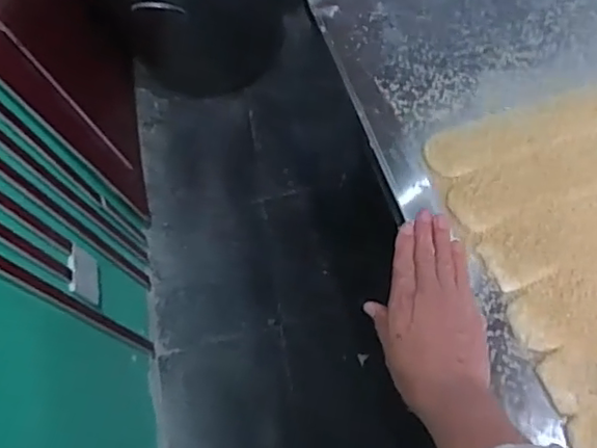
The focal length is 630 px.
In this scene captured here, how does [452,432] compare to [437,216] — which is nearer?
[452,432]

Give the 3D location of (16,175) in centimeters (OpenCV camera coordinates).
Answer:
(-42.3, -8.0, 103.5)

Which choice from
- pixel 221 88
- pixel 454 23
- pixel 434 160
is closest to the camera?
pixel 434 160

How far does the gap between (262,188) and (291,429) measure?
0.56 m

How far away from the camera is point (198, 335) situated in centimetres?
147.5

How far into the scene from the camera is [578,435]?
0.50 m

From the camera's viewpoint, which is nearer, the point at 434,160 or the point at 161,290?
the point at 434,160

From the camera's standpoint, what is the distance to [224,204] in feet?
5.19

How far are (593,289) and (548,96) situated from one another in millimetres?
209

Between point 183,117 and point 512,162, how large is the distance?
4.003 feet

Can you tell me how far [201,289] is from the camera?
1.51 m

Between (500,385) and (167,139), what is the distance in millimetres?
1296

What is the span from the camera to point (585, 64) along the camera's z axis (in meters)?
0.62

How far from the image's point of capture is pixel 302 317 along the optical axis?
141.8 cm

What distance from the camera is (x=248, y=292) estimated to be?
1.49 m

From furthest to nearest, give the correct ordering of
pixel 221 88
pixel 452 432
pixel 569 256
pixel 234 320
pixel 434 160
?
pixel 221 88 > pixel 234 320 > pixel 434 160 > pixel 569 256 > pixel 452 432

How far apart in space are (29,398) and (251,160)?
83.2 centimetres

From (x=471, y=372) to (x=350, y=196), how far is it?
37.83 inches

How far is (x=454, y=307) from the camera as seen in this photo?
1.745ft

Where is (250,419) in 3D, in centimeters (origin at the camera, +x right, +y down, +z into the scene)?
(-8.8, 40.1, 138.0)

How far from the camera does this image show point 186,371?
1444 mm

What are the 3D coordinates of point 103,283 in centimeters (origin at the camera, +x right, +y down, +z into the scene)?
(-35.0, 10.4, 124.6)

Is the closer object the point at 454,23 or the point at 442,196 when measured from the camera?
the point at 442,196
